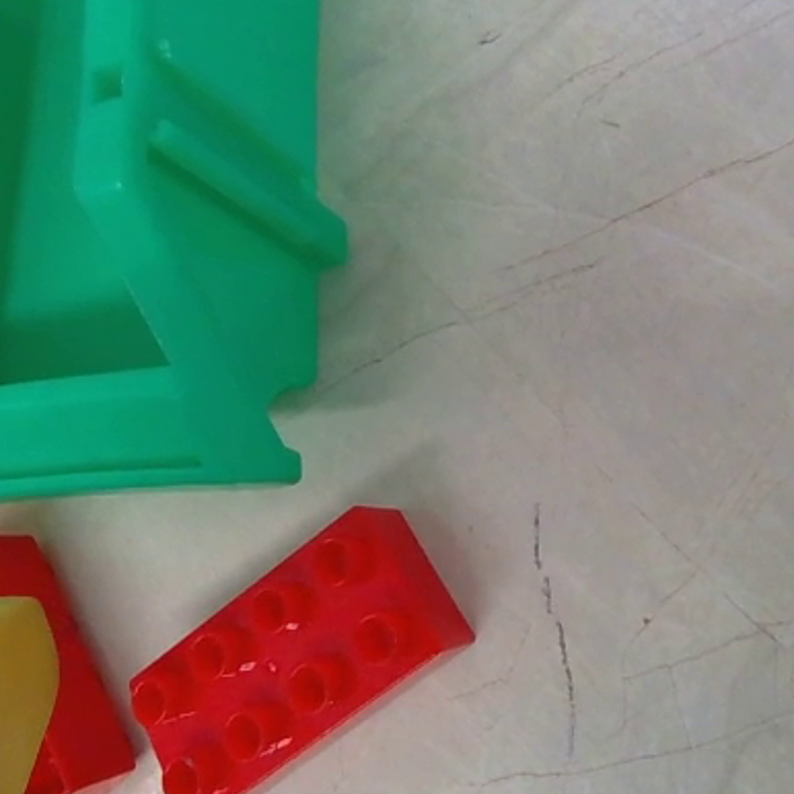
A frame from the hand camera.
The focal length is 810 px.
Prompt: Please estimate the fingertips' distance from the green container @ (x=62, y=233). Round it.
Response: approximately 7 in

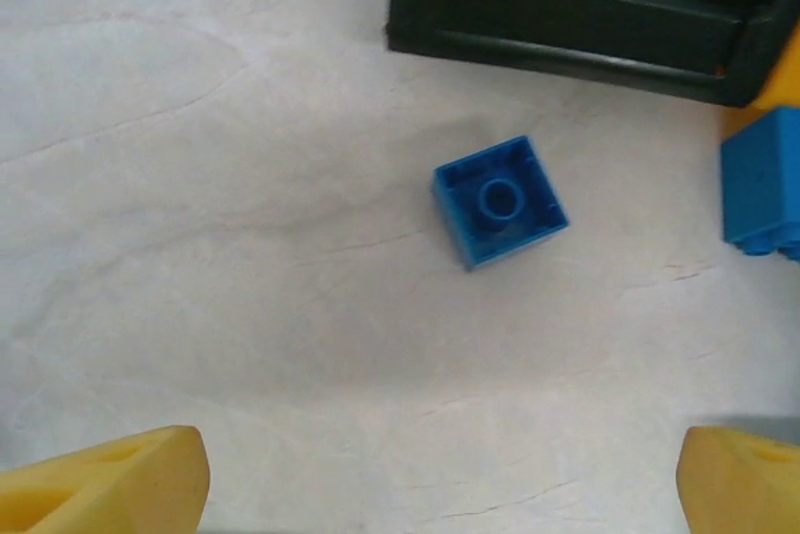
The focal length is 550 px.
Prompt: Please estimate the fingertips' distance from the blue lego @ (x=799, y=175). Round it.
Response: approximately 6 in

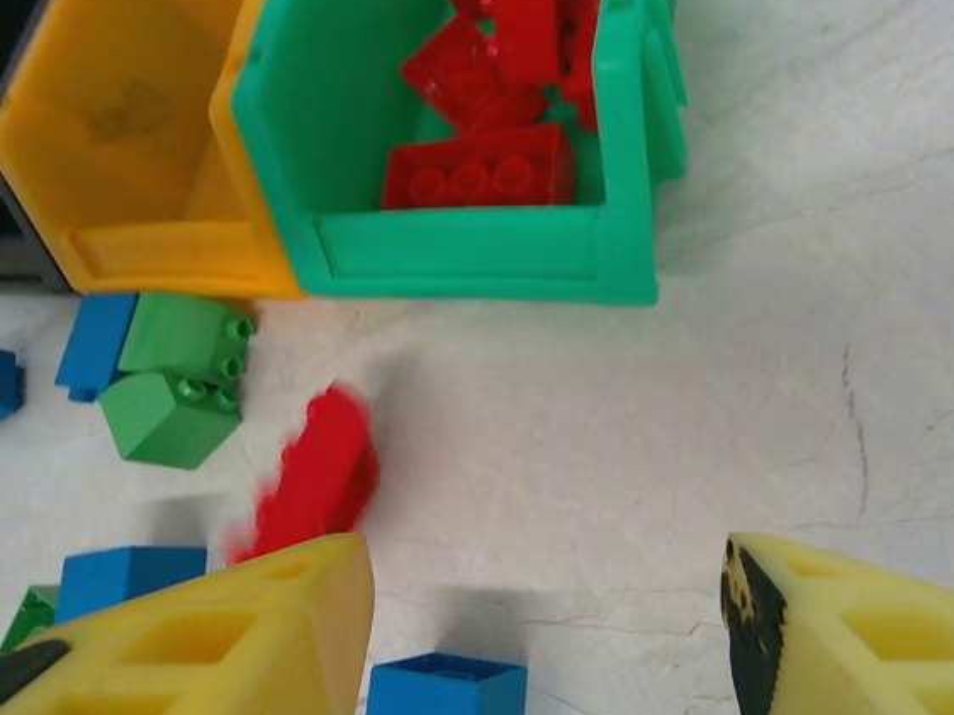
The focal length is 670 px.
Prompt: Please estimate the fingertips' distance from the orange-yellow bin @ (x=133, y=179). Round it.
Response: approximately 11 in

